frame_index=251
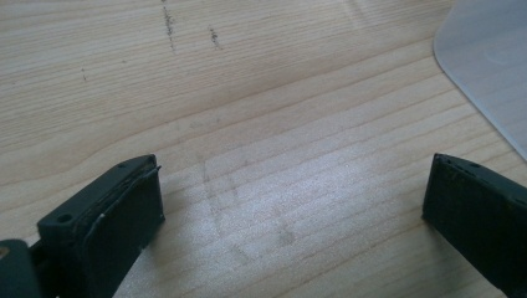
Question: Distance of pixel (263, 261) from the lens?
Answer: around 0.091 m

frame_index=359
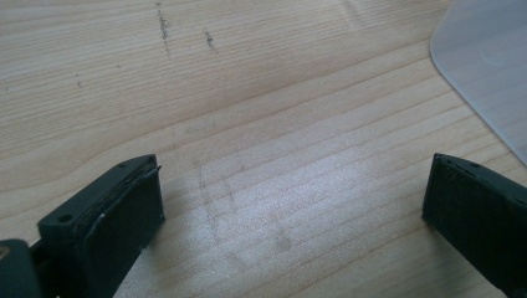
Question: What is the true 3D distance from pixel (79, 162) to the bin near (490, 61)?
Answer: around 0.189 m

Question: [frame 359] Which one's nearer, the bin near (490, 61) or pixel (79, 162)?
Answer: pixel (79, 162)

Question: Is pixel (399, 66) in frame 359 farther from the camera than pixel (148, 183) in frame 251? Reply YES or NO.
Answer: YES

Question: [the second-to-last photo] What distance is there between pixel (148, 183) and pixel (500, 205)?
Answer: around 0.089 m

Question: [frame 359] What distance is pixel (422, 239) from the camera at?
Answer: around 0.094 m

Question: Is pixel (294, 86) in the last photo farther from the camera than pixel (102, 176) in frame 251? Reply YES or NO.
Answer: YES

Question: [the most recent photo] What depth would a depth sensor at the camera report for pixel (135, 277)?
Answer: around 0.089 m

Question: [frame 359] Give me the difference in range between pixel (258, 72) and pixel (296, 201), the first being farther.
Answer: around 0.026 m

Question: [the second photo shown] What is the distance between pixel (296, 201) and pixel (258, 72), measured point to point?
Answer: around 0.063 m

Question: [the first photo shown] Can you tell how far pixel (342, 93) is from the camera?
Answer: around 0.121 m

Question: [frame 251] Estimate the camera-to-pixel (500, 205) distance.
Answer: around 0.063 m

